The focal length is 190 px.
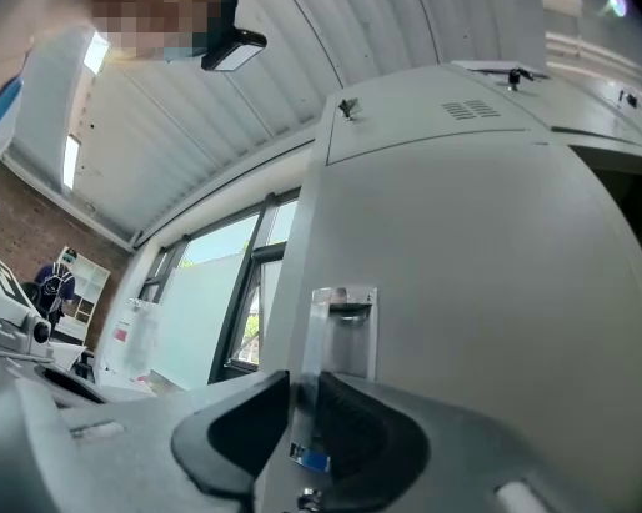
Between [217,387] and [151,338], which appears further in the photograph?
[151,338]

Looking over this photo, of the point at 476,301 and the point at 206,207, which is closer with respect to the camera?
the point at 476,301

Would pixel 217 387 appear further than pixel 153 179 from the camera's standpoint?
No

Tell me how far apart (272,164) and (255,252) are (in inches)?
31.56

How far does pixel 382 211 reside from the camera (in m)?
0.152

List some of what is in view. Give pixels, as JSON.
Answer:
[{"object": "grey locker door", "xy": [491, 270]}, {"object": "blue tag", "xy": [310, 459]}]

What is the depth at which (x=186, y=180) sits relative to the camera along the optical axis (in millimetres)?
2036

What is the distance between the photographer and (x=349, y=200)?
17.6 centimetres

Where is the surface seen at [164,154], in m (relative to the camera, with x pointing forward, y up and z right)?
(1.677, 1.261, -1.787)

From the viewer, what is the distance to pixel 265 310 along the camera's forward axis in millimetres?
1244

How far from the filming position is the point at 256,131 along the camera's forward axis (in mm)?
1580

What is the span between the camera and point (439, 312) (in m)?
0.094

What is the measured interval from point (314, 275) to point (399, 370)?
8.7cm

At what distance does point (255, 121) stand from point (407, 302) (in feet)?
6.522

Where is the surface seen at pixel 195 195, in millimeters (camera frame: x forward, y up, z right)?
(2002, 787, -1514)

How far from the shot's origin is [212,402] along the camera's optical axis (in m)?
0.054

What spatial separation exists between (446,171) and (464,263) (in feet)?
0.307

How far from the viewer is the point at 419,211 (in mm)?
137
